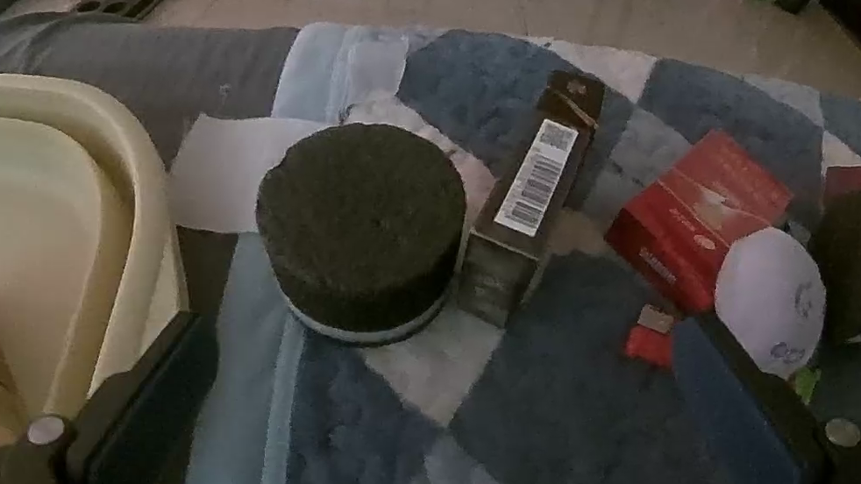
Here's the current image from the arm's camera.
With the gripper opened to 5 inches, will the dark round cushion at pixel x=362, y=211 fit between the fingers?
Yes.
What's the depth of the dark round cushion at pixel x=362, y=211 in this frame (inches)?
6.7
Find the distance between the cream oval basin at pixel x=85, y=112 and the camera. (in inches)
8.6
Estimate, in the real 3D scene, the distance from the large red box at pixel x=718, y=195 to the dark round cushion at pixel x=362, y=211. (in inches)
6.1
